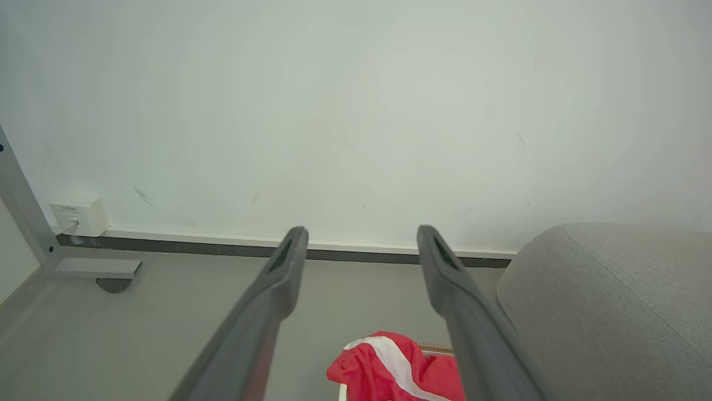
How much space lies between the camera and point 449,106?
2.025ft

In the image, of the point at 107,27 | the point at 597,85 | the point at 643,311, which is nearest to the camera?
the point at 643,311

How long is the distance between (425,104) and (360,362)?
536mm

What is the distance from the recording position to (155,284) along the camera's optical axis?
2.172 ft

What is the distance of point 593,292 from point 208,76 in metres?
0.815

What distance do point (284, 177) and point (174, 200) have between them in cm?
28.7

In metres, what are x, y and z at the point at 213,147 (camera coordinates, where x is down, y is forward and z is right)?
(-0.147, 0.614, -0.323)

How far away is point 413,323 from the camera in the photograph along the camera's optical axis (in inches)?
27.05

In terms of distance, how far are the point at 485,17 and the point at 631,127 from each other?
52.3cm

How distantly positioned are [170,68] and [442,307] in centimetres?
66.6

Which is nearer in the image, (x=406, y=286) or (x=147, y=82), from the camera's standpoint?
(x=147, y=82)

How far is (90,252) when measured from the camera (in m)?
0.678

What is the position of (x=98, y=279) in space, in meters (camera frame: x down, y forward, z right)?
(0.156, 0.598, -0.588)

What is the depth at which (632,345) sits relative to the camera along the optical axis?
37.2cm

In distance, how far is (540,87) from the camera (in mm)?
611

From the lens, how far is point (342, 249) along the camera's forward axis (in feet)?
2.617

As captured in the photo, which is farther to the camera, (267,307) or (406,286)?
(406,286)

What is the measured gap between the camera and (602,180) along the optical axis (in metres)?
0.769

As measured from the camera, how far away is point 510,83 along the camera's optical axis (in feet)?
1.972

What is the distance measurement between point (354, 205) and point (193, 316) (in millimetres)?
464

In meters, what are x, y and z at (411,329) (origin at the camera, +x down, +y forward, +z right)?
(0.294, 0.672, 0.140)

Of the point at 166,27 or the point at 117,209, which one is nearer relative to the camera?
the point at 166,27

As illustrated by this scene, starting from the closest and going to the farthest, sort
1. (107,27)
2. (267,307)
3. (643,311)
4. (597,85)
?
(267,307)
(643,311)
(107,27)
(597,85)
